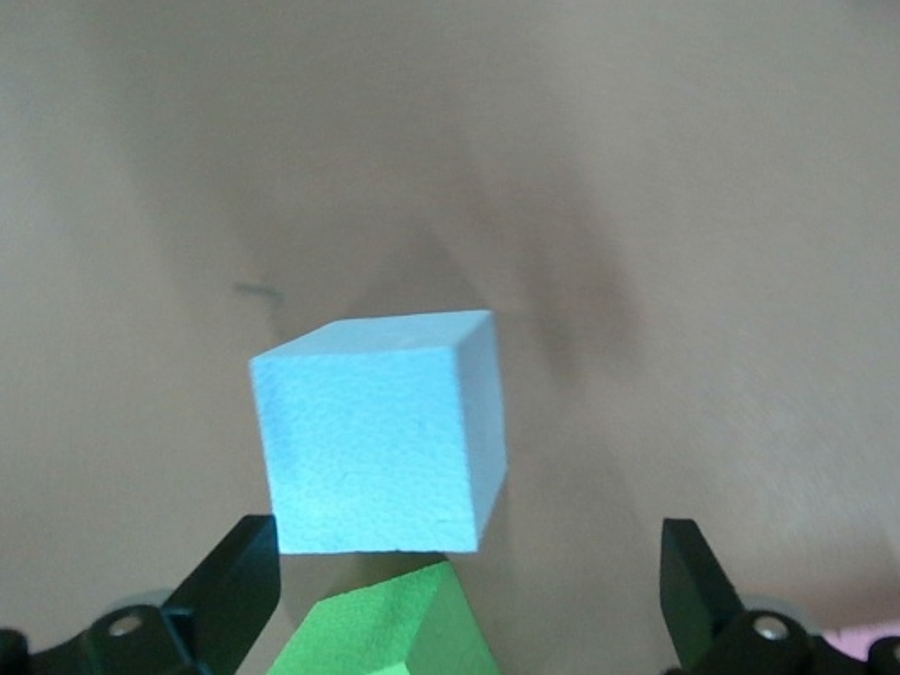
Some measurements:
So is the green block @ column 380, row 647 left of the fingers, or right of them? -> Left, as far as I can tell.
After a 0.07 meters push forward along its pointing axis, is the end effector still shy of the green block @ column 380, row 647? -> no
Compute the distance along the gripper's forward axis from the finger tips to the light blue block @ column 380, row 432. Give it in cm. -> Something like 1.1 centimeters.
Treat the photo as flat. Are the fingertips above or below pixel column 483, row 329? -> In the photo, the fingertips are below pixel column 483, row 329.
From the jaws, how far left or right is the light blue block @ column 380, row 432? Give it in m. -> Roughly 0.024 meters left for the light blue block @ column 380, row 432.
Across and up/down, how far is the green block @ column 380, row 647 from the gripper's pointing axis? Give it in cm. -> To line the gripper up with the green block @ column 380, row 647 in its own frame, it should move 3.1 centimeters left and 4.8 centimeters down.
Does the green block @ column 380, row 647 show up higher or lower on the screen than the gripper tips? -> In the photo, the green block @ column 380, row 647 appears lower than the gripper tips.
